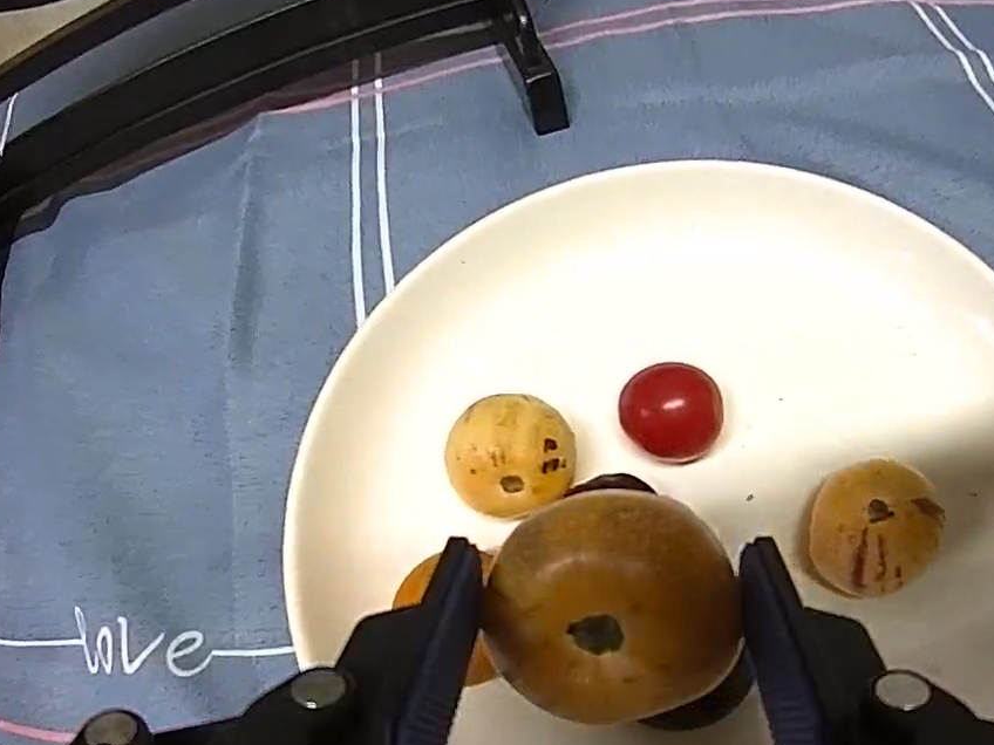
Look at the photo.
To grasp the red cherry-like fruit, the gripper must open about 32 mm.
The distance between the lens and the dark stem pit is 109 mm.
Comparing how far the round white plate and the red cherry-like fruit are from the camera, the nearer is the red cherry-like fruit.
